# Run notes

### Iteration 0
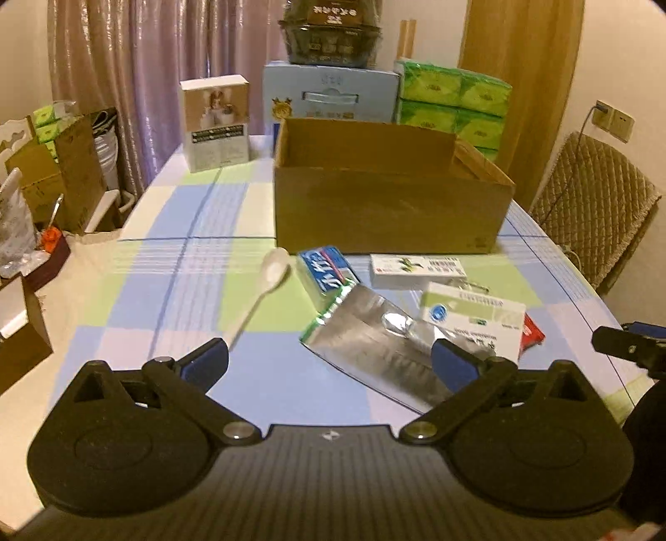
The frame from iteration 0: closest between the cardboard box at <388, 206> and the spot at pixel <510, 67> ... the cardboard box at <388, 206>
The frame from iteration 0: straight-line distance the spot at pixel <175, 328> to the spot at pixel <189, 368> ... 24.2 centimetres

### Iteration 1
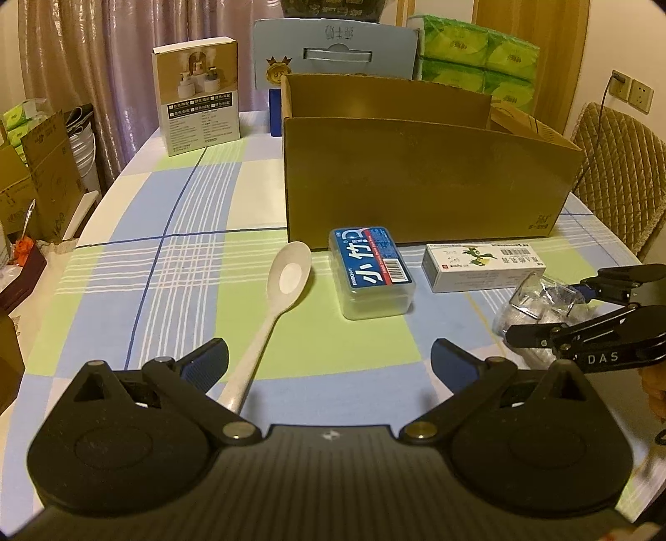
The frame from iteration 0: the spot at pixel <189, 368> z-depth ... 10.2 centimetres
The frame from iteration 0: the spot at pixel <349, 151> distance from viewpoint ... 54.1 centimetres
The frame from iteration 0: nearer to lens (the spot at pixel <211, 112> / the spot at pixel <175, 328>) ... the spot at pixel <175, 328>
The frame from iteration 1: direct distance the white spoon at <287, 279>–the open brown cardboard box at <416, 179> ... 14.0 centimetres
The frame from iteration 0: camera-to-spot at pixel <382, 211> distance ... 38.8 centimetres
